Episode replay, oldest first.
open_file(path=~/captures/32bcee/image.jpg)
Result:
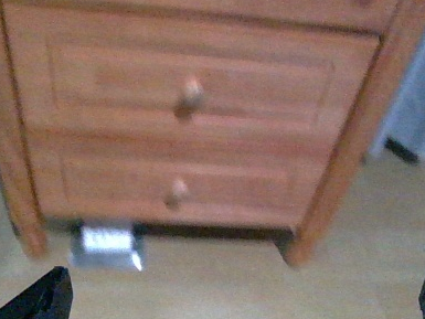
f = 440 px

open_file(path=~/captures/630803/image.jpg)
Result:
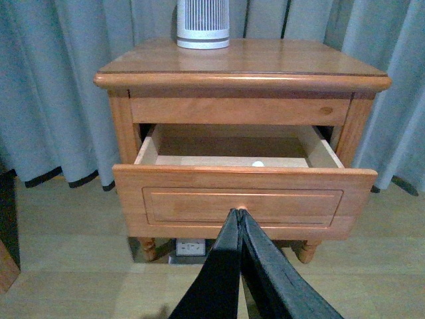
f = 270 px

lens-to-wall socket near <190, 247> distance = 27 inches
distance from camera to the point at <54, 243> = 29 inches
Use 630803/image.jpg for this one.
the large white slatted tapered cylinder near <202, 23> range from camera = 23 inches
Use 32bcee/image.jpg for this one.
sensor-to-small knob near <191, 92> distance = 19 inches
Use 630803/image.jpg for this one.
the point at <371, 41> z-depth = 27 inches
